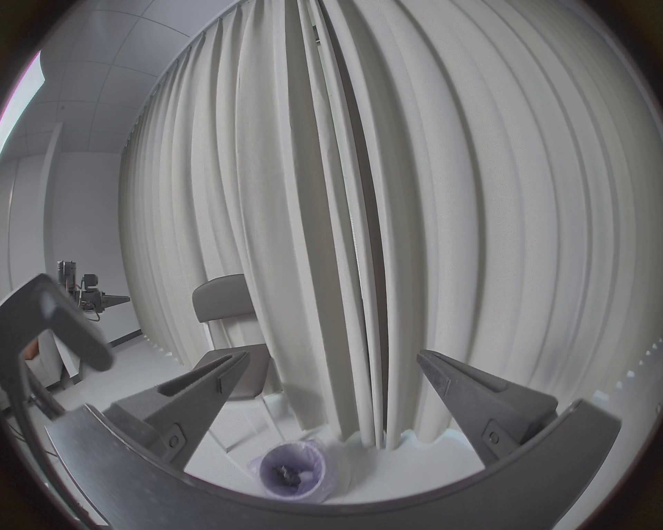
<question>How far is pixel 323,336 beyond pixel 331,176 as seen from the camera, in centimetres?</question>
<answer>Looks like 11.9 centimeters.</answer>
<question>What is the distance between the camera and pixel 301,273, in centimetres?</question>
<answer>The depth is 55.3 centimeters.</answer>
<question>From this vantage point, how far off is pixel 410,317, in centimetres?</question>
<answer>It's roughly 44.4 centimeters from the lens.</answer>
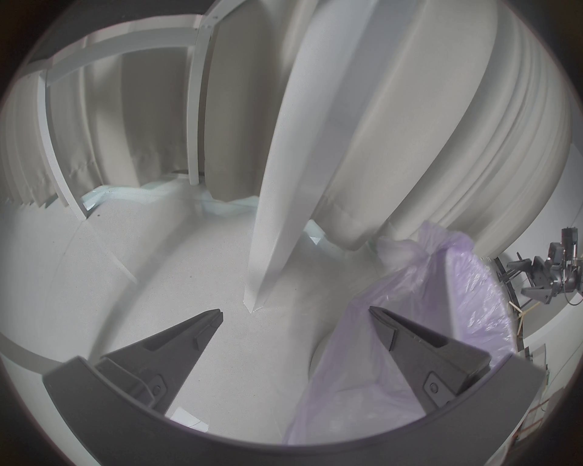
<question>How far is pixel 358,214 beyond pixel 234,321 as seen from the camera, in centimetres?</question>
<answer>Looks like 8.9 centimeters.</answer>
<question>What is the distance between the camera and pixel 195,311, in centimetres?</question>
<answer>The depth is 21.4 centimeters.</answer>
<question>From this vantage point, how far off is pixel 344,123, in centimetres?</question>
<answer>It's roughly 5.1 centimeters from the lens.</answer>
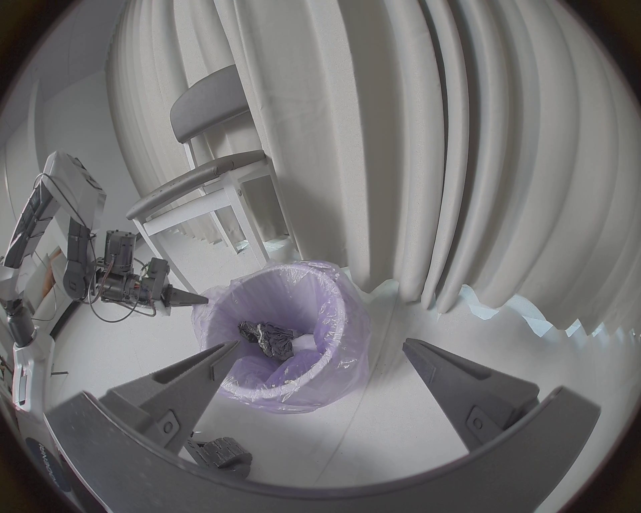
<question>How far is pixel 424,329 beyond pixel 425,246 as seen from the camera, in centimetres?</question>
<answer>Looks like 7.5 centimeters.</answer>
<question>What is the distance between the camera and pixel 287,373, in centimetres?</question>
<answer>The depth is 18.0 centimeters.</answer>
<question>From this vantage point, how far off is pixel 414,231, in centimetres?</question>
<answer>It's roughly 31.5 centimeters from the lens.</answer>
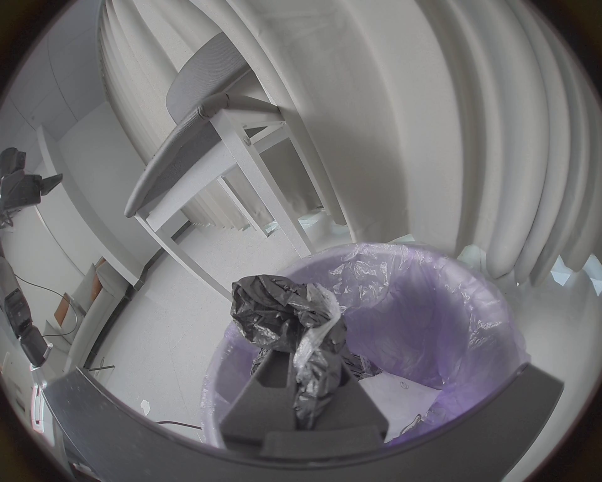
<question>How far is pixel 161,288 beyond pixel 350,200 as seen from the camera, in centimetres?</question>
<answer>Looks like 72.1 centimeters.</answer>
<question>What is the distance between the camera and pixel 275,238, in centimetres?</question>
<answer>The depth is 73.9 centimeters.</answer>
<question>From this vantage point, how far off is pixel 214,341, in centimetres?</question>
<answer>It's roughly 44.7 centimeters from the lens.</answer>
